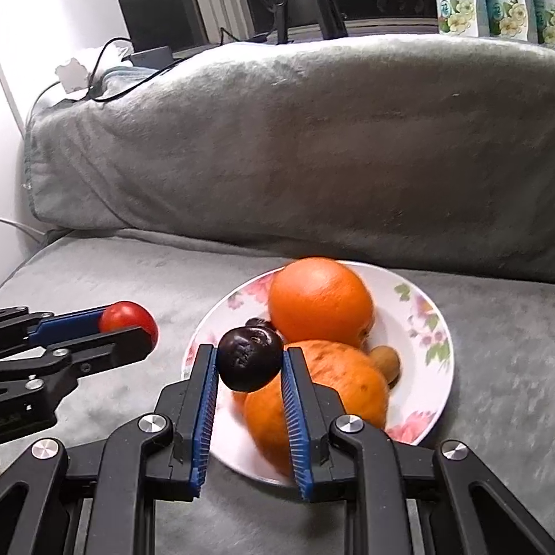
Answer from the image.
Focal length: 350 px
Operator: Subtracting the camera distance of the tomato located at (121, 315) from that of the small dark wrinkled fruit located at (248, 351), is the result negative or positive?
Robot: negative
Operator: If a plate must go to the left of both the small dark wrinkled fruit located at (248, 351) and the tomato located at (121, 315) in the image, which one must it go beside, the small dark wrinkled fruit located at (248, 351) or the tomato located at (121, 315)?
Robot: the tomato
Operator: If the image were flipped so that up becomes down, which side of the small dark wrinkled fruit located at (248, 351) would the tomato located at (121, 315) be on, right or left?
Robot: left
